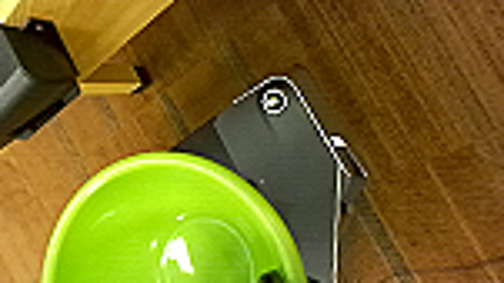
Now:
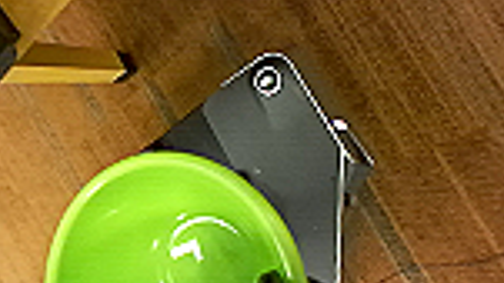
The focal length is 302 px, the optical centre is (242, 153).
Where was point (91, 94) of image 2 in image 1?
[108, 104]
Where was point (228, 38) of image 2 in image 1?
[237, 56]
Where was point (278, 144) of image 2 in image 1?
[282, 158]
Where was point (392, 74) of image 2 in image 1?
[387, 94]
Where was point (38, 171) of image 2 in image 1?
[53, 174]
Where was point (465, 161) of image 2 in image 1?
[453, 175]
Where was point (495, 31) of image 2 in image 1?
[480, 58]
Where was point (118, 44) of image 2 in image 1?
[135, 60]
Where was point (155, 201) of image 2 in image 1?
moved
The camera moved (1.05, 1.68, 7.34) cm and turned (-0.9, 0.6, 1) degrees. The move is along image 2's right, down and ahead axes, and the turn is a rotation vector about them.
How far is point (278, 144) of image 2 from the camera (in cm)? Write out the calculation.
In image 1: (282, 158)
Lens distortion: small
With the camera's turn undone = (282, 158) rotated by (0.9, -0.6, -1) degrees = (279, 153)
Disparity in y = 153 - 144 = 9 px, too small to triangulate
Estimated depth ≈ 60.7 cm
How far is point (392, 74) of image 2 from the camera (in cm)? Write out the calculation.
In image 1: (387, 94)
Lens distortion: small
With the camera's turn undone = (387, 94) rotated by (0.9, -0.6, -1) degrees = (383, 87)
Disparity in y = 87 - 74 = 13 px
Pixels from centre = 87 - 153 = -66 px
Depth = (focal length × move down - pixels from centre × move ahead) / disparity = (302 × 1.68 - (-66) × 7.34) / 13 = (507.36 - (-484.44)) / 13 = 991.8 / 13 = 76.3 cm
